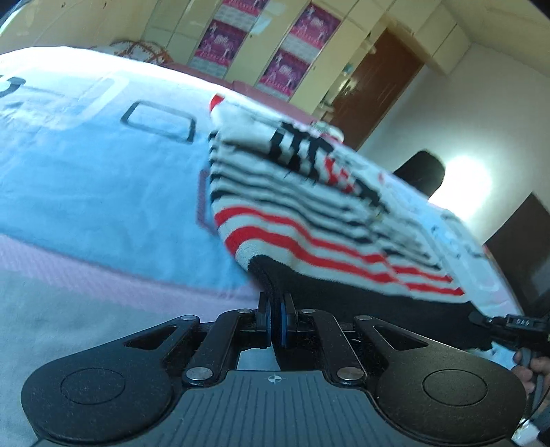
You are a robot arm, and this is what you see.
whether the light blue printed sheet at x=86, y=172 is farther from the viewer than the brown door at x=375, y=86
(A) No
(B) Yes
(A) No
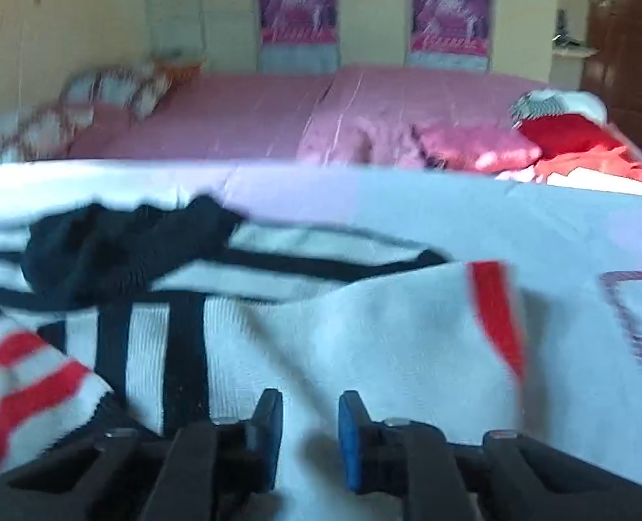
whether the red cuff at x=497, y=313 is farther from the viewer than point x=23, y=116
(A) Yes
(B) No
(B) No
